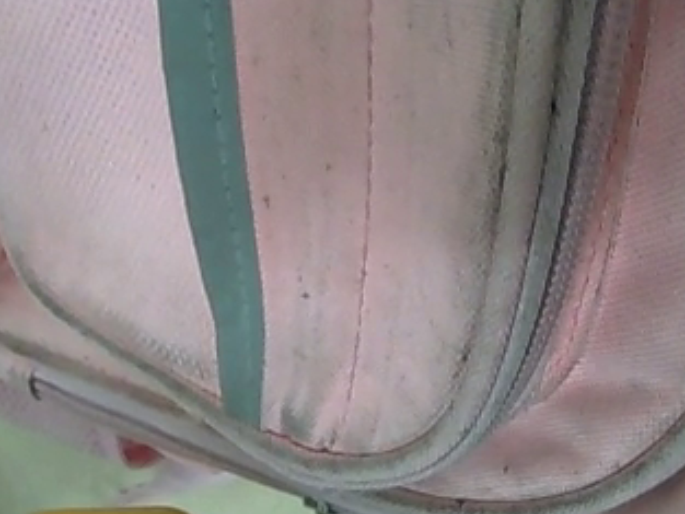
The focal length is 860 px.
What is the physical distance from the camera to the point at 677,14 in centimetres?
9.5

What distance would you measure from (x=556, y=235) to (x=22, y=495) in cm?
37.1

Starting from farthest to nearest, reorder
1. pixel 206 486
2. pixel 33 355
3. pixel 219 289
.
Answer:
pixel 206 486 → pixel 33 355 → pixel 219 289

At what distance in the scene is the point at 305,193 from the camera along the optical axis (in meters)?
0.125

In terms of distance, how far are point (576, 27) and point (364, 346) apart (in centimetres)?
5.9

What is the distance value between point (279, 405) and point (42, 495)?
0.941 feet

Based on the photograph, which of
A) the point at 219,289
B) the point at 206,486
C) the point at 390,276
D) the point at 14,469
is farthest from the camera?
the point at 14,469

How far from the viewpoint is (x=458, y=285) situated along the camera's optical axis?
0.377 feet

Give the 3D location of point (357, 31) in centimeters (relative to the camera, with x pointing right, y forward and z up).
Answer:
(0.2, 11.0, 2.8)

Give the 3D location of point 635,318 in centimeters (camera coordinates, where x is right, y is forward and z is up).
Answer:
(3.9, 11.0, -0.8)

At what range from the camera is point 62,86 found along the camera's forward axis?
159 millimetres

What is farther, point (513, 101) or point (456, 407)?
point (456, 407)

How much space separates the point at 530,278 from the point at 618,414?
1.01 inches

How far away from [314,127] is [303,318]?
3.3cm

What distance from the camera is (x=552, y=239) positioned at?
106 millimetres

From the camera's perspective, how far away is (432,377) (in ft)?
0.410

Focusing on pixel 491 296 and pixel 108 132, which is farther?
pixel 108 132

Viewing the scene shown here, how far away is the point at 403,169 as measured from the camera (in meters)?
0.114

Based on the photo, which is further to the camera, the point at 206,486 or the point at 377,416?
the point at 206,486

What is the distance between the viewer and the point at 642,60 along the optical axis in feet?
0.325

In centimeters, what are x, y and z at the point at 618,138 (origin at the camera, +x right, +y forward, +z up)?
(3.3, 10.3, 1.4)

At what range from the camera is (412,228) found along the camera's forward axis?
11.6cm
